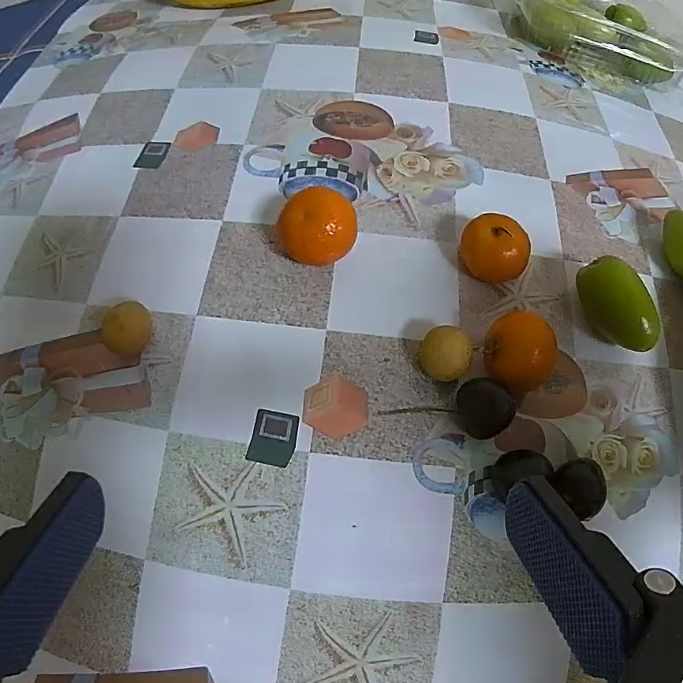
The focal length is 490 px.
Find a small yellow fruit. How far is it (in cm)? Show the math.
Location: (127, 325)
Edge pixels: (126, 301), (126, 355)
Apparent size = 355 - 301 = 54 px
Real size ≈ 2.6 cm
Distance = focal length · real size / apparent size = 490 · 2.6 / 54 = 23.6 cm
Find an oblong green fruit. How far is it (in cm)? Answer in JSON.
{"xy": [617, 304], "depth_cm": 20.4}
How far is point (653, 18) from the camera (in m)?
0.324
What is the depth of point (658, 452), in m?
0.197
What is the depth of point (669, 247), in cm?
23.2
